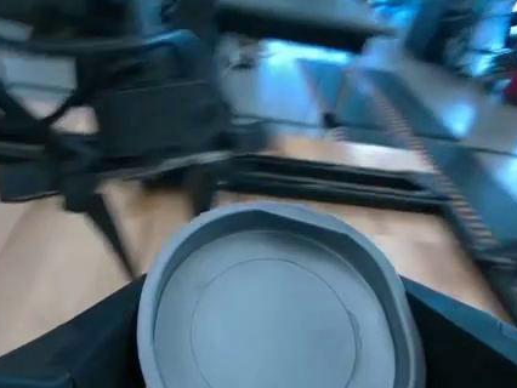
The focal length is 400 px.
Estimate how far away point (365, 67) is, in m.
3.837
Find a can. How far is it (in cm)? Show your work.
Position in the image: (270, 324)
Endpoints: (138, 319), (412, 319)
Span in the image = 412 - 138 = 274 px
True span ~ 6.1 cm
Depth = focal length * true span / span in the image = 400 * 6.1 / 274 = 8.9 cm
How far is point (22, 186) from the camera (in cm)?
22.2
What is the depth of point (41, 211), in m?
0.429
